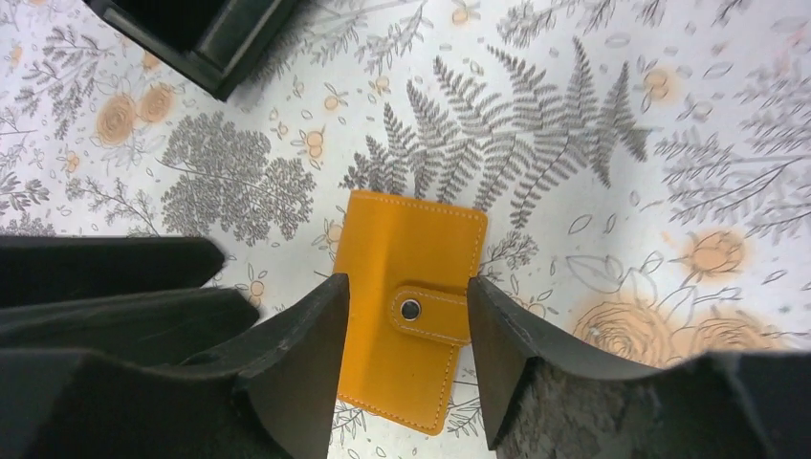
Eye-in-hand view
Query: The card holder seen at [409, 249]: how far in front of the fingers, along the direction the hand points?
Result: Still 4.0 cm.
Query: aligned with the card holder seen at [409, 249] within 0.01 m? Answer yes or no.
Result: No.
